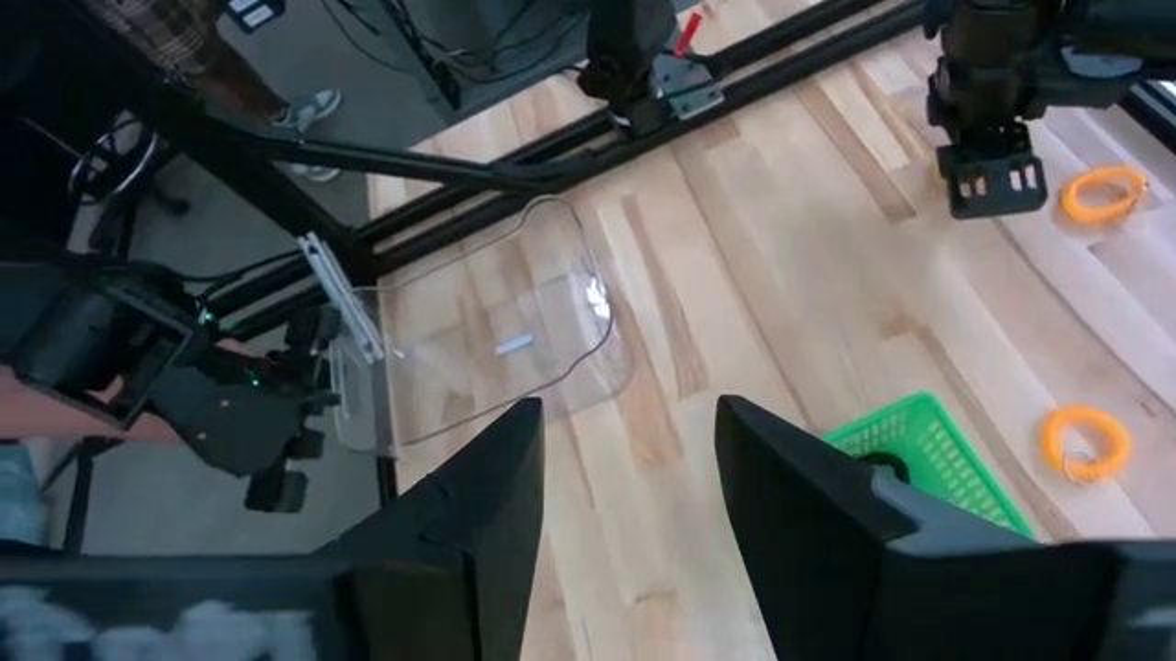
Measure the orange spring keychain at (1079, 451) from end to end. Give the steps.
Real size ≈ 5.2 cm
Opposite edges: (1067, 477), (1100, 411)
Size in pixels = √((1100 - 1067)² + (477 - 411)²) = 74 px
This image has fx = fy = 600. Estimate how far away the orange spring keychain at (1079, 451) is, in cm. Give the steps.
Depth = focal length · real size / size in pixels = 600 · 5.2 / 74 = 42.2 cm
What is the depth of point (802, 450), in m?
0.081
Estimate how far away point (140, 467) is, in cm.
192.4
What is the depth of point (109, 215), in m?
2.467
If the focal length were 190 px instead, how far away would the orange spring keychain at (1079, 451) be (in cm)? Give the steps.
Depth = focal length · real size / size in pixels = 190 · 5.2 / 74 = 13.4 cm
